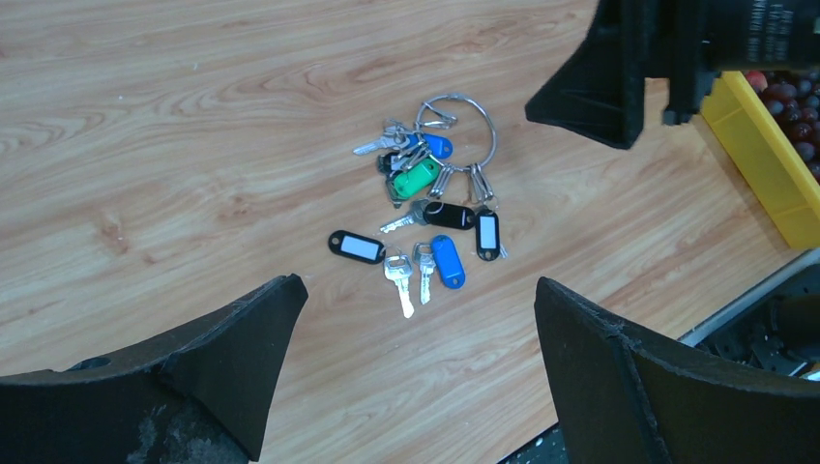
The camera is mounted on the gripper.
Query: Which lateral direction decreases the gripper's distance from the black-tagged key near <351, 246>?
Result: left
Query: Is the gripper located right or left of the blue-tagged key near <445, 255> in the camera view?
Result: left
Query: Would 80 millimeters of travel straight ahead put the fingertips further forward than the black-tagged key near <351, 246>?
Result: no
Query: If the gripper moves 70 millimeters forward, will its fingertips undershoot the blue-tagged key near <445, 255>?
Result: yes
